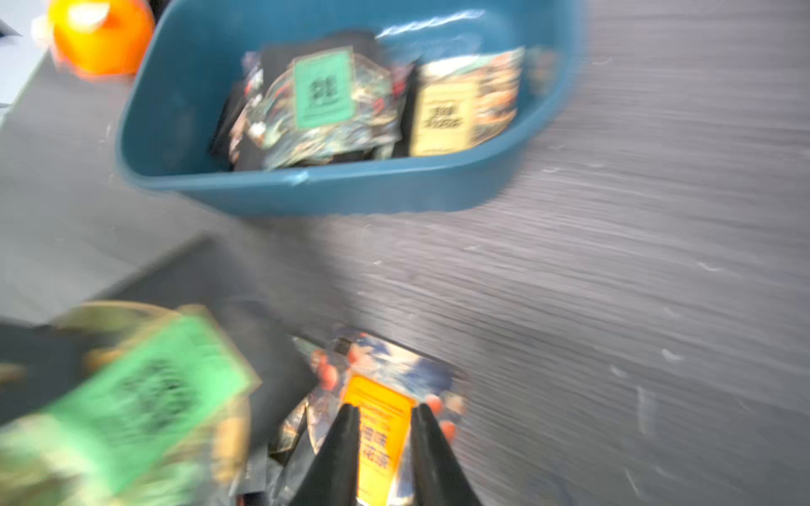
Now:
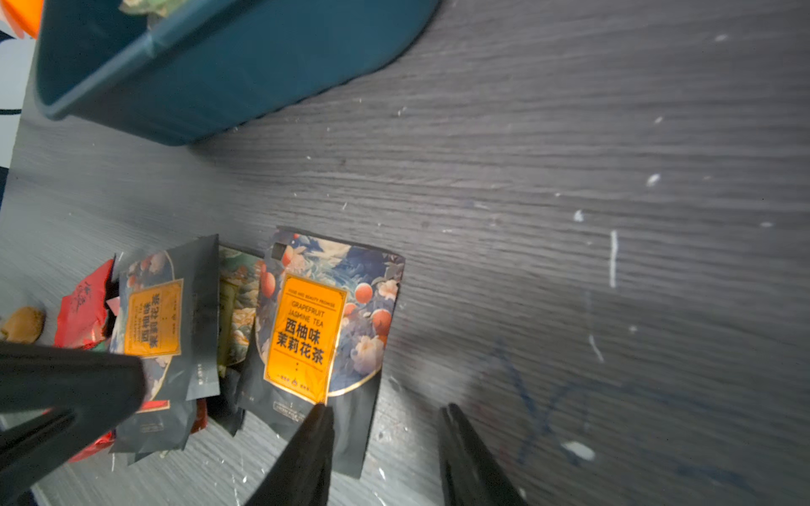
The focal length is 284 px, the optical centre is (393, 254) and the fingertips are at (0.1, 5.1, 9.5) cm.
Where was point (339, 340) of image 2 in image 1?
[405, 447]
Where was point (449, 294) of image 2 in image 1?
[511, 418]
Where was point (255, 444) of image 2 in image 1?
out of view
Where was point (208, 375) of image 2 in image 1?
[256, 469]
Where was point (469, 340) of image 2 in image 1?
[527, 462]
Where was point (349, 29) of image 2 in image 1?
[450, 193]
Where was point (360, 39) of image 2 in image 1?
[454, 197]
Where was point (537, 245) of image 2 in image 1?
[585, 388]
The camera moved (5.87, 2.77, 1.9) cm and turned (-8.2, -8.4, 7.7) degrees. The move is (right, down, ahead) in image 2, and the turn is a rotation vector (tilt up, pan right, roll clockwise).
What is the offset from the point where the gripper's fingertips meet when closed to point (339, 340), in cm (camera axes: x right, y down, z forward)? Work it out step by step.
Same point in image 1: (405, 447)
Lens distortion: small
With the camera's turn undone = (405, 447) rotated by (8.2, 8.4, -7.7) degrees = (466, 390)
Disparity in x = 466 - 339 = 127 px
Pixels from centre = 466 - 393 = 73 px
Depth = (focal length * move right - pixels from centre * move ahead) / disparity = (284 * 5.87 - 73 * 1.9) / 127 = (1667.08 - 138.7) / 127 = 1528.38 / 127 = 12.0 cm
Right of the camera: about -2.3 cm
Down from the camera: about 3.4 cm
From the fingertips = (right, down, depth) - fingertips = (-2.3, 3.4, 12.0) - (0.1, 5.1, 9.5) = (-2.4, -1.7, 2.5) cm
Would the fingertips close on that exact spot? no
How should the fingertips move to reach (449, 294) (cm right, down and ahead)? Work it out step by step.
Same point in image 1: (511, 418)
Lens distortion: small
With the camera's turn undone = (511, 418) rotated by (8.2, 8.4, -7.7) degrees = (572, 358)
Disparity in x = 572 - 449 = 123 px
Pixels from centre = 572 - 393 = 179 px
Depth = (focal length * move right - pixels from centre * move ahead) / disparity = (284 * 5.87 - 179 * 1.9) / 123 = (1667.08 - 340.1) / 123 = 1326.98 / 123 = 10.8 cm
Right of the camera = (x - centre x) * depth / focal length = (449 - 393) * 10.8 / 284 = 2.1 cm
Down from the camera = (y - centre y) * depth / focal length = (294 - 254) * 10.8 / 284 = 1.5 cm
From the fingertips = (right, down, depth) - fingertips = (2.1, 1.5, 10.8) - (0.1, 5.1, 9.5) = (2.0, -3.6, 1.3) cm
Would the fingertips close on that exact spot? no
